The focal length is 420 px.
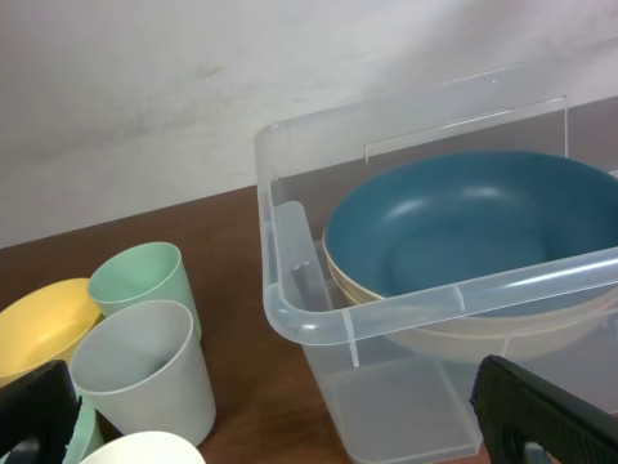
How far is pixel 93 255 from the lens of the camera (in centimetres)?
53.5

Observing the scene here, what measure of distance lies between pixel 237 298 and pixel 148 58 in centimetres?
33.5

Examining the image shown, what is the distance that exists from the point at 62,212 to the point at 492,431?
656mm

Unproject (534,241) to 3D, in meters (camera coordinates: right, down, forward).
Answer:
(0.175, 0.008, 0.336)

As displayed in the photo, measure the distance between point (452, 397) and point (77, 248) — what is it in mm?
530

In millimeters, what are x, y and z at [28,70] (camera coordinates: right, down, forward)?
(-359, -207, 507)

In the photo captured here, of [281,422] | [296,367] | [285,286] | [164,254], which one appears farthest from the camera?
[164,254]

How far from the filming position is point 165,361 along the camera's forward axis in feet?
0.955

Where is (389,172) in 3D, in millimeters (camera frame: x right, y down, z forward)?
(72, -54, 383)

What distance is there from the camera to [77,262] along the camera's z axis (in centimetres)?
52.9

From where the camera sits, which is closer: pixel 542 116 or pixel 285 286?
pixel 285 286

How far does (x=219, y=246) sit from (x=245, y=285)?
0.093 m

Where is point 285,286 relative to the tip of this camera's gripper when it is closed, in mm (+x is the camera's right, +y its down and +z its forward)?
(-4, -7, 108)

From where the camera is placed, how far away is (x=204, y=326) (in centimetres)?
37.7

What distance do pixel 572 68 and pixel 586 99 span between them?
1.40 inches

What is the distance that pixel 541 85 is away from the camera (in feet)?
1.277

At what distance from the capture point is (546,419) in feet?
0.245

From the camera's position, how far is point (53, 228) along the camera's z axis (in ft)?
2.007

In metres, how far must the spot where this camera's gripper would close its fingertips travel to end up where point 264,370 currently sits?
0.239

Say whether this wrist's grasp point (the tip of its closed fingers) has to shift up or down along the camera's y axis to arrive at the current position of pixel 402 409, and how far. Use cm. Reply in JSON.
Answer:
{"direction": "down", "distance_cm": 5.5}

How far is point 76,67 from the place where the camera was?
512 mm

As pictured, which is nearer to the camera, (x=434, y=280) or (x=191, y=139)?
(x=434, y=280)

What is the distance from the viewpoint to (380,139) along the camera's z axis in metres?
0.397

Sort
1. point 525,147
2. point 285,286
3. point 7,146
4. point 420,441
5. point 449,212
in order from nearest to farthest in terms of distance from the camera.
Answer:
point 285,286 → point 420,441 → point 449,212 → point 525,147 → point 7,146

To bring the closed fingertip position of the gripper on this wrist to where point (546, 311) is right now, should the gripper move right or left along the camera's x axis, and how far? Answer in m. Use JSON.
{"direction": "right", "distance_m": 0.113}

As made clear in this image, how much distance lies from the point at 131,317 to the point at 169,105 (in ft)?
1.184

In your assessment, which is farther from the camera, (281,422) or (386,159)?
(386,159)
